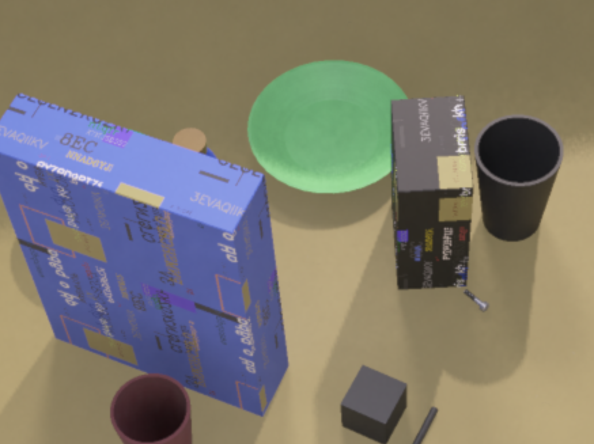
Given the cup at 154,420 and the plate at 325,126, return the one farther from the camera. Reply in plain English.
It's the plate.

Check if the box at 431,192 is closer to camera than the point at 288,72.
Yes

Need depth of the point at 84,325 from the camera. Reply in plain English.
It's 4.5 feet away.

Could you check if the cube at 374,405 is closer to the camera than 8.1 feet?
Yes

Give me the range from the camera to the point at 129,325. Reply in plain English.
I'd say 4.4 feet.

Give me the range from the camera to the point at 148,403. Reply in plain English.
Estimated at 4.3 feet.

What's the range from the camera to the point at 12,268? Reply in plain English.
Close to 4.8 feet.

Distance between the cup at 154,420 and the box at 431,192 please
Reply in plain English.
Close to 1.0 feet.

